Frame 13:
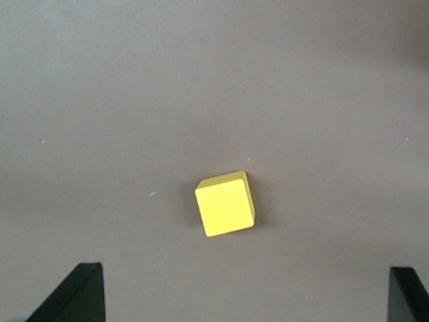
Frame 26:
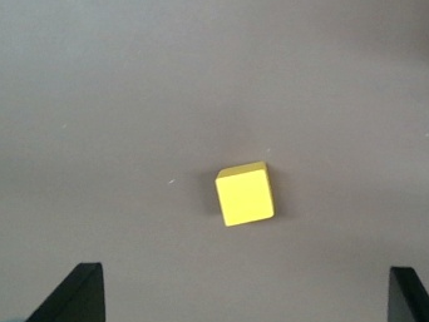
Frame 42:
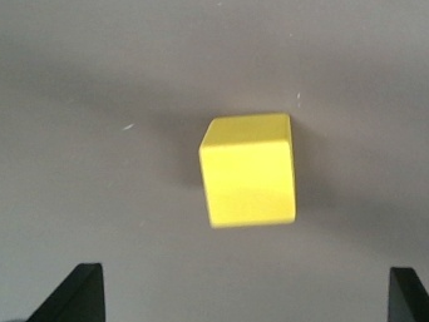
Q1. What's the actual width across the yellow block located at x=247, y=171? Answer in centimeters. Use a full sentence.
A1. To grasp the yellow block located at x=247, y=171, the gripper must open about 5.1 cm.

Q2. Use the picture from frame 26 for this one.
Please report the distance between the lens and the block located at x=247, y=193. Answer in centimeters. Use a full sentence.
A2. The block located at x=247, y=193 has a depth from the camera of 48.0 cm.

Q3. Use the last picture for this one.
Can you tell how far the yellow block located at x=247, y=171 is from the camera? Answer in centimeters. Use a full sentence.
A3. Along the camera's viewing axis, the yellow block located at x=247, y=171 is 26.6 cm out.

